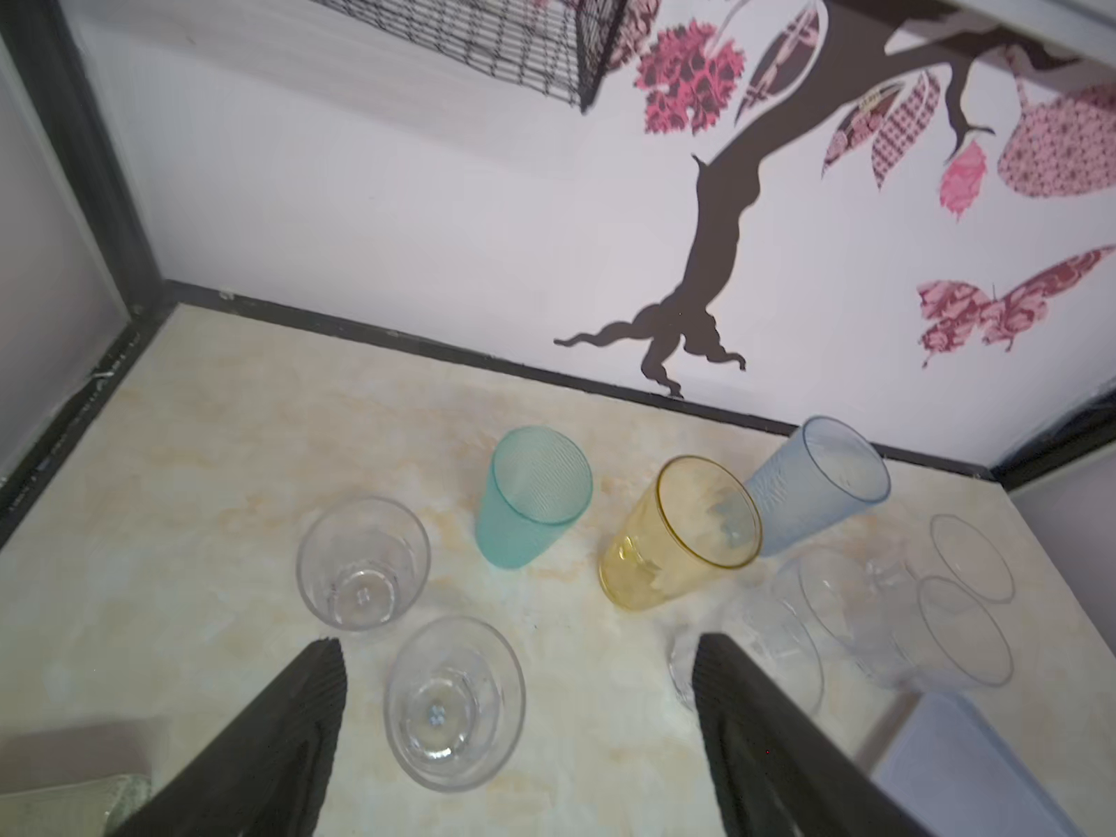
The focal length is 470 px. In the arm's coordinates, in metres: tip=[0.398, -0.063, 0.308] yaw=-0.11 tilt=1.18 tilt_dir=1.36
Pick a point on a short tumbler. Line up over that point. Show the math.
Short tumbler: pixel (822, 478)
Spot straight below the gripper: (418, 766)
Gap right in the image ≈ 0.310 m
Gap up in the image ≈ 0.182 m
Image right, in the arm's axes = (cos(yaw), sin(yaw)) = (cos(-0.11), sin(-0.11)) = (0.994, -0.110)
Image up, in the arm's axes = (-sin(yaw), cos(yaw)) = (0.110, 0.994)
Move = gap right × image right + gap up × image up = 0.310 × (0.994, -0.110) + 0.182 × (0.110, 0.994) = (0.328, 0.147) m
Goal = tip + move = (0.398, -0.063) + (0.328, 0.147) = (0.726, 0.084) m
Distance to move = √(0.328² + 0.147²) = 0.359 m
Lined up to begin with (within 0.02 m)? 0.359 ≥ 0.02, so no
